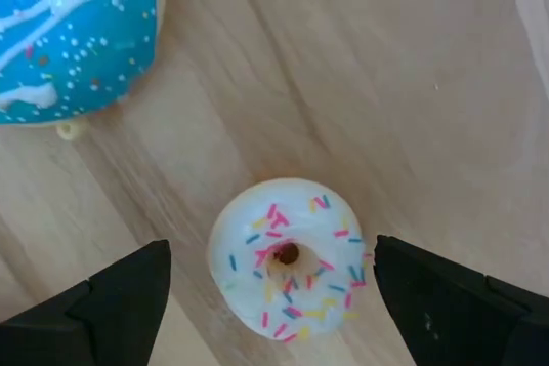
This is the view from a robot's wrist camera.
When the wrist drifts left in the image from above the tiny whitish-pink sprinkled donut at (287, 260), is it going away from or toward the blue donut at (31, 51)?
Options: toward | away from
toward
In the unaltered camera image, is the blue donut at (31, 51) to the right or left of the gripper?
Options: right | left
left
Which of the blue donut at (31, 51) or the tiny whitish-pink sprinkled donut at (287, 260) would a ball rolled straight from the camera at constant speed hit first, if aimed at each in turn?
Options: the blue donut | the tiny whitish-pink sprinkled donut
the blue donut
